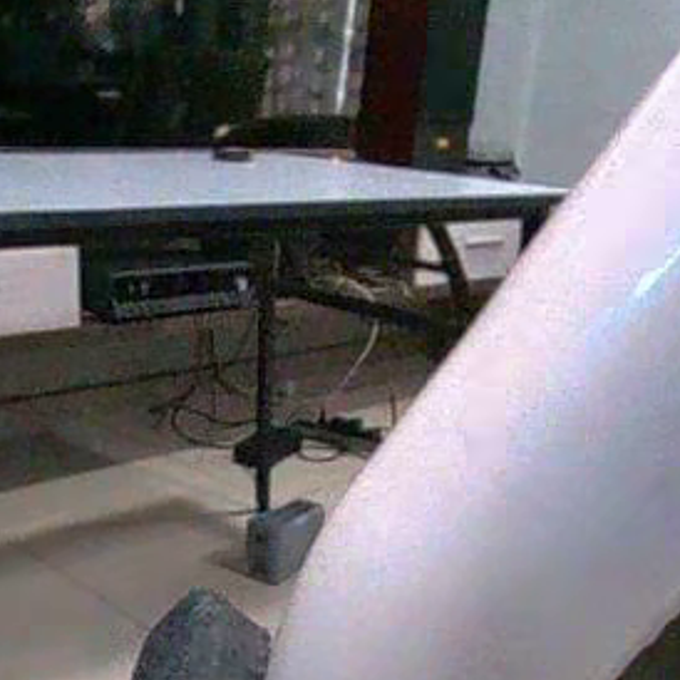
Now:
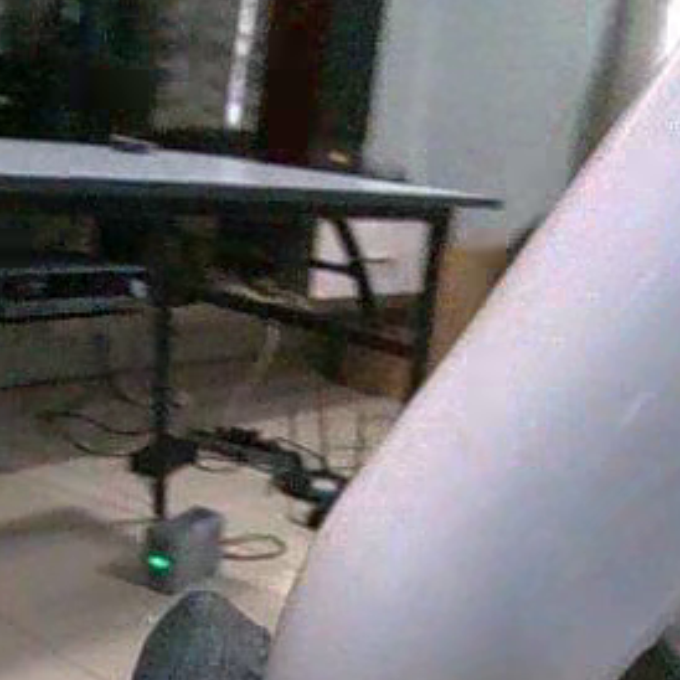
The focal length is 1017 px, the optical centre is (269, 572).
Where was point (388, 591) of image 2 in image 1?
moved
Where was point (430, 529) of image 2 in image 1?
moved
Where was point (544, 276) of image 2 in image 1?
on the gripper
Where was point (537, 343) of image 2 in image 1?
on the gripper
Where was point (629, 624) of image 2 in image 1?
on the gripper
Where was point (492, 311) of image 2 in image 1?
on the gripper
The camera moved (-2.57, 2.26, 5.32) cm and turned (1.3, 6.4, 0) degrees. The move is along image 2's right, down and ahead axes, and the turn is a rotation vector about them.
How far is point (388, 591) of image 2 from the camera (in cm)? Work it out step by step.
Same point in image 1: it moved, so can't triangulate
Depth: about 6.5 cm
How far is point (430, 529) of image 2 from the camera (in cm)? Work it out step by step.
Same point in image 1: it moved, so can't triangulate
Depth: about 6.4 cm
